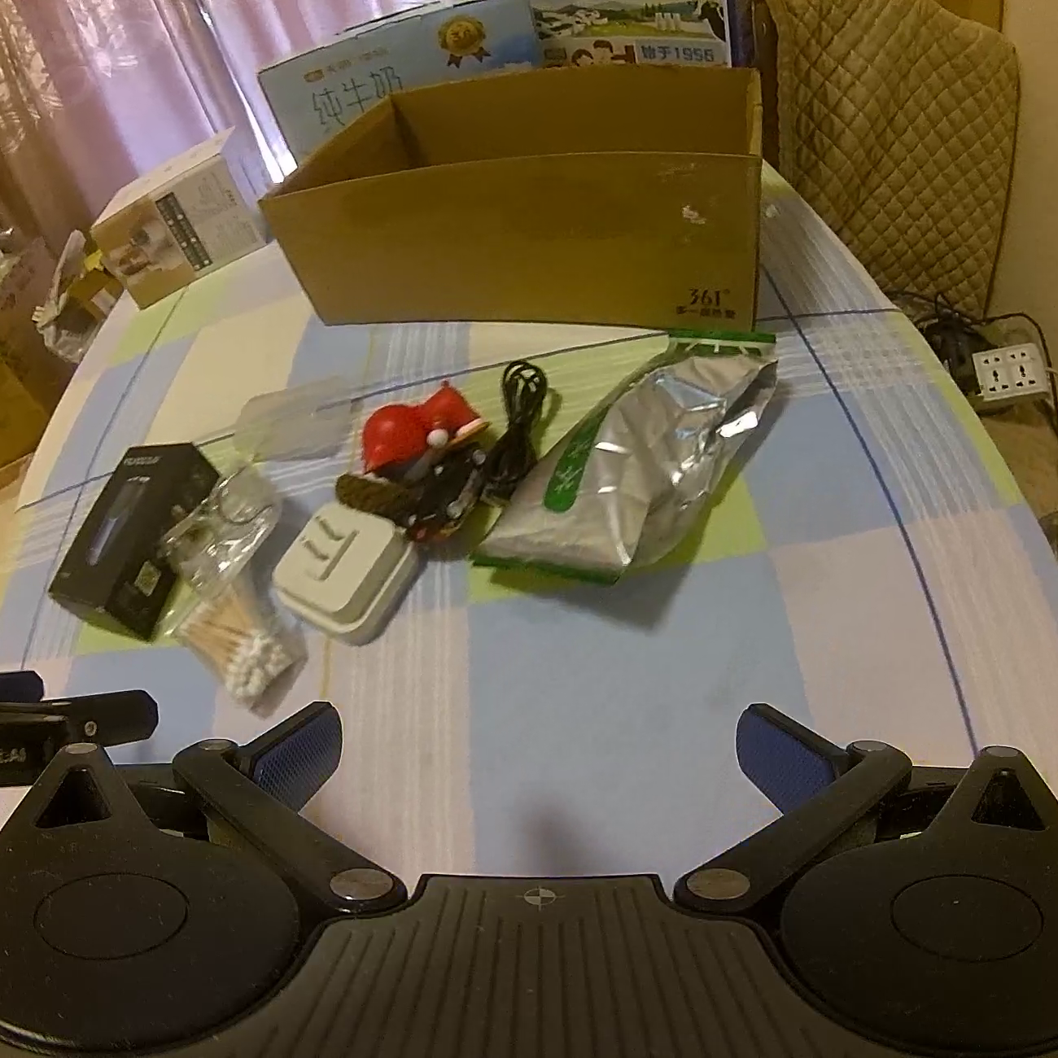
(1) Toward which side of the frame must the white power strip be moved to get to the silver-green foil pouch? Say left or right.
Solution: left
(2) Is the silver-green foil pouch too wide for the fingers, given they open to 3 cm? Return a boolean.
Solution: true
